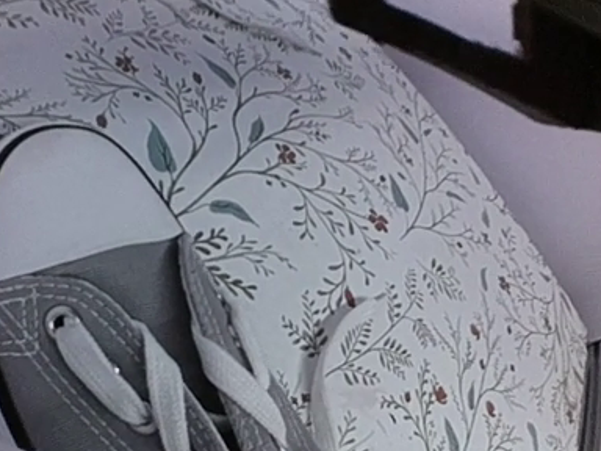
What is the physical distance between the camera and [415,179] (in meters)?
0.42

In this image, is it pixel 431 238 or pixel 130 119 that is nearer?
pixel 130 119

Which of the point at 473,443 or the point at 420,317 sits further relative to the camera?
the point at 420,317

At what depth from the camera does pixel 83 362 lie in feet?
0.40

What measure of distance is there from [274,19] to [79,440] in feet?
1.25

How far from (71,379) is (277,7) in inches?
15.54

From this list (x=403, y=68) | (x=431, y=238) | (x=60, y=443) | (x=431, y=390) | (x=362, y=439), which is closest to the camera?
(x=60, y=443)

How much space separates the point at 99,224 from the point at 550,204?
54.8 cm

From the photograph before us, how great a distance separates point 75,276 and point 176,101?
165mm

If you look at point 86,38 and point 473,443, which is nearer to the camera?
point 86,38

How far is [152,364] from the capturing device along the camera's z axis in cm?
12.4

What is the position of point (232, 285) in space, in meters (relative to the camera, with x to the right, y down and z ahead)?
(-0.029, 0.026, 0.227)

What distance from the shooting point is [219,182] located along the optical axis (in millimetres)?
261

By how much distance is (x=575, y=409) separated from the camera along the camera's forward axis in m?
0.41

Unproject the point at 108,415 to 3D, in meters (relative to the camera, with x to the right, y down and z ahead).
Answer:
(-0.049, 0.049, 0.125)

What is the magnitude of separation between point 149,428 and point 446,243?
12.30 inches

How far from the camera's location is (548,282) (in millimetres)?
523

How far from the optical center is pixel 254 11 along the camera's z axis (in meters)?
0.41

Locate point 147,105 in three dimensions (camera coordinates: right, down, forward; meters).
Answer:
(-0.076, -0.061, 0.257)

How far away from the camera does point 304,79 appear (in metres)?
0.39

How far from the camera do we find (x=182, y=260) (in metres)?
0.15

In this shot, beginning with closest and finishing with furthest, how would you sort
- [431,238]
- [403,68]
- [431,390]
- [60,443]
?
[60,443], [431,390], [431,238], [403,68]

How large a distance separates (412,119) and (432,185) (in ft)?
0.28
